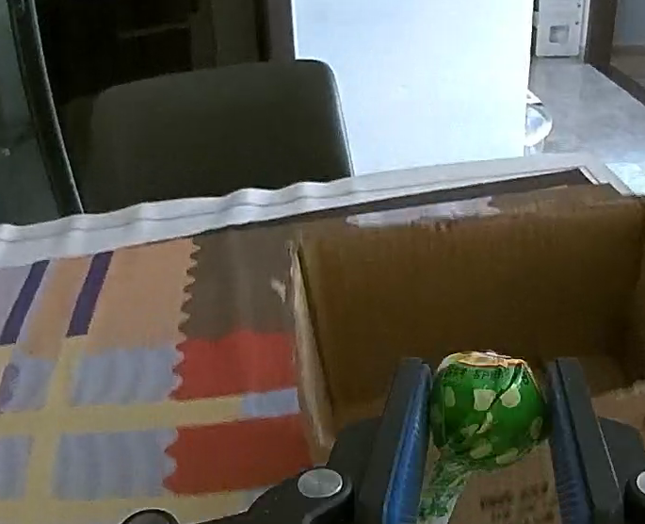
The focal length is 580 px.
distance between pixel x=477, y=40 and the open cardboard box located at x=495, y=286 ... 117 centimetres
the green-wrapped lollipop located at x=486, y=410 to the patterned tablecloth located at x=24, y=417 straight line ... 46 centimetres
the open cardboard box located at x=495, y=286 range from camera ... 35 centimetres
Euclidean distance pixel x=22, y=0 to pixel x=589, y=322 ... 157 centimetres
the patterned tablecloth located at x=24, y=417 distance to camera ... 44 centimetres
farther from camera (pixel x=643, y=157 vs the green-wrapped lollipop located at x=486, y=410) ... pixel x=643, y=157
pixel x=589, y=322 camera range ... 38 centimetres
